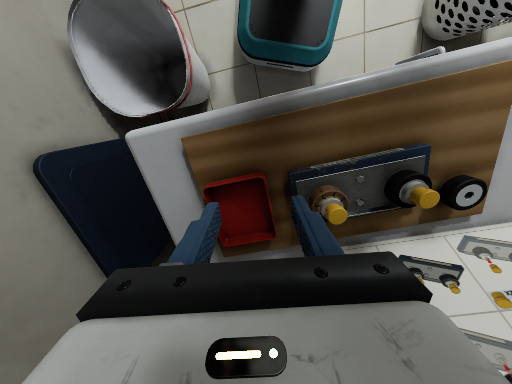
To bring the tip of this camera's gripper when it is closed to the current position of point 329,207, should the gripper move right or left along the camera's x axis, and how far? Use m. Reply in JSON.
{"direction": "right", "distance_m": 0.110}

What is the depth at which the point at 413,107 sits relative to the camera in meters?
0.29

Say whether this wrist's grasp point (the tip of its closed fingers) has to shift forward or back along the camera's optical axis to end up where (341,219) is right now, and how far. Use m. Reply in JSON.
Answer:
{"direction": "forward", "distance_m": 0.109}

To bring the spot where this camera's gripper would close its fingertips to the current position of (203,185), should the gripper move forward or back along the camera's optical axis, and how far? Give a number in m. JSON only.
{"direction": "forward", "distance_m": 0.184}

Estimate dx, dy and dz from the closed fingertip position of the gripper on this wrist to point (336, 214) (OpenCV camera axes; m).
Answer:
(0.115, 0.017, 0.106)

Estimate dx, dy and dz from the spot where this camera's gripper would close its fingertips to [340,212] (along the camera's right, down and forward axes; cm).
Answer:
(12.0, 1.4, 10.5)

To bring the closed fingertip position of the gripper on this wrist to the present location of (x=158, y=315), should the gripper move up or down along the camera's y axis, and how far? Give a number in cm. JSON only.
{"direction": "down", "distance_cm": 2.3}

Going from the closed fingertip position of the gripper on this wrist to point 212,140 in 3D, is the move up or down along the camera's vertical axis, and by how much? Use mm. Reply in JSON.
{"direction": "up", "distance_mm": 101}

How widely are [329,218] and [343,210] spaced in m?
0.02

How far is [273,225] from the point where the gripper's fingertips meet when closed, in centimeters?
19.6

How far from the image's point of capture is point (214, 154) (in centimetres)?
32.4

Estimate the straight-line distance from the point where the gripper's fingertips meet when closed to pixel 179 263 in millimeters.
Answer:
84

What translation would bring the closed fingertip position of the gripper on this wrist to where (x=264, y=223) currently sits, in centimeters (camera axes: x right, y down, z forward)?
(1.7, 4.7, 20.9)

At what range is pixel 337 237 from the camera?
0.39 m

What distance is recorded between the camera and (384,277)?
2.46 inches

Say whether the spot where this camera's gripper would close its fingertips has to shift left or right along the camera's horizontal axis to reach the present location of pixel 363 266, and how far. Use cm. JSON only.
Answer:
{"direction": "right", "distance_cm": 3.9}

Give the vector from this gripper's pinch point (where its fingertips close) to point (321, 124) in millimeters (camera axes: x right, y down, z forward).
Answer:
(106, -124, 141)

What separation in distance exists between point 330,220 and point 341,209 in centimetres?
2.2

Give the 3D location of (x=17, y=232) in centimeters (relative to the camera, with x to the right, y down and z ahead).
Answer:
(-53.6, 9.1, 42.4)

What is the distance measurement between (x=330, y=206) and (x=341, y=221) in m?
0.03
